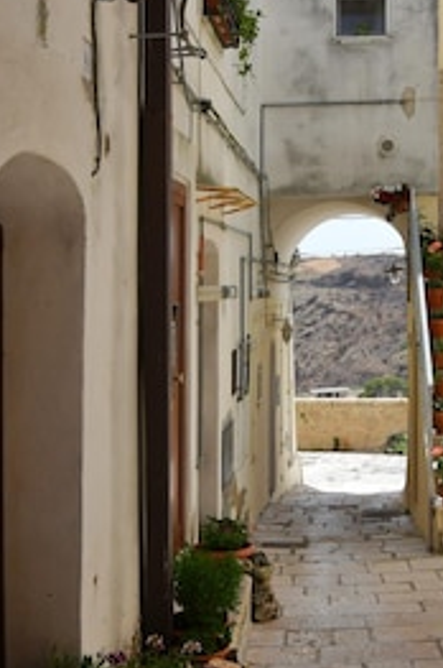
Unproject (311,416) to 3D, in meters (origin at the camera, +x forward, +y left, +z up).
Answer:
(23.48, -1.79, -1.61)

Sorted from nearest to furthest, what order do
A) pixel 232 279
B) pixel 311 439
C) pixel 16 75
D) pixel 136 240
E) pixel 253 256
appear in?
pixel 16 75
pixel 136 240
pixel 232 279
pixel 253 256
pixel 311 439

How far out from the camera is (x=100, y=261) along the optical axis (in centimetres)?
494

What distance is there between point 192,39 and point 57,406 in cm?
362

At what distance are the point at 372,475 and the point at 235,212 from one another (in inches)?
392

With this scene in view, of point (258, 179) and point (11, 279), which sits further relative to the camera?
point (258, 179)

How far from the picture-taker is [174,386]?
7.28 meters

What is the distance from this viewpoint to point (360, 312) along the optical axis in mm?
42390

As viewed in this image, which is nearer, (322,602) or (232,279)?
(322,602)

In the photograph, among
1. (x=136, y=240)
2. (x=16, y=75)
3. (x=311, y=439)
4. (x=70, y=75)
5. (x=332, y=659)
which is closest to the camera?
(x=16, y=75)

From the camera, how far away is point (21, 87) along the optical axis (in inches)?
146

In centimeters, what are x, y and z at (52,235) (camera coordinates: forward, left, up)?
(463, 65, 38)

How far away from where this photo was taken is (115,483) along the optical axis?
5398 millimetres

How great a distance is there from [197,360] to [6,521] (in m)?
4.00

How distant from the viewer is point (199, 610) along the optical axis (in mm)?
6269

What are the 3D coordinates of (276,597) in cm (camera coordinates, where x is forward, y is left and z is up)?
(872, -40, -188)

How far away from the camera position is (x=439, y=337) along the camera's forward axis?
11.6 m

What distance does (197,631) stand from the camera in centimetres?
618

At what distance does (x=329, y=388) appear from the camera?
37453mm

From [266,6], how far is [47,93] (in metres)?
10.8

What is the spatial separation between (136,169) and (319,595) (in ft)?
14.4

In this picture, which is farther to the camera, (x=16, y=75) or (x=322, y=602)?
(x=322, y=602)

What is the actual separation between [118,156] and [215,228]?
151 inches
